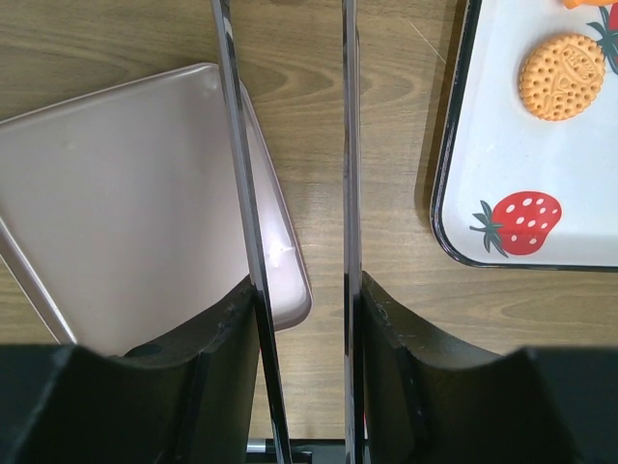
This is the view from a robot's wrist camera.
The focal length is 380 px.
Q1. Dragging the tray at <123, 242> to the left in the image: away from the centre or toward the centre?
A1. Away from the centre

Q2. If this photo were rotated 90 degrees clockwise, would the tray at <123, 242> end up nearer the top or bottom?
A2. Top

